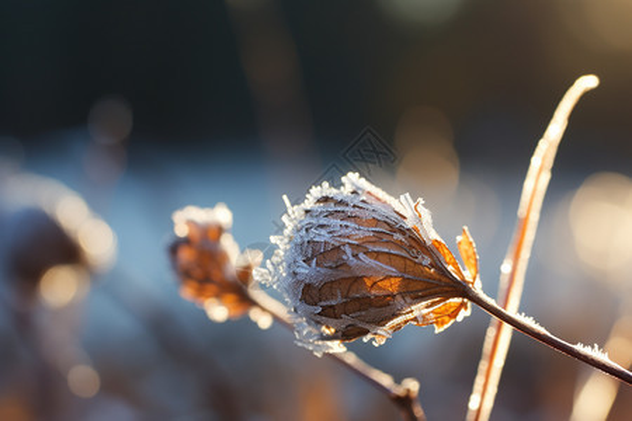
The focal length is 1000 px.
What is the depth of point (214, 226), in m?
0.18
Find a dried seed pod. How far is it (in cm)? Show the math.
Location: (367, 265)
Edge pixels: (274, 254), (476, 279)
Apparent span = √((476 − 274)² + (279 − 254)²) = 204 px
True span ≈ 3.0 cm
Depth = focal length × true span ÷ apparent span = 1000 × 3.0 ÷ 204 = 14.7 cm
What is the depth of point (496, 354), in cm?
15.3
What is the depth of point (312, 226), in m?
0.15
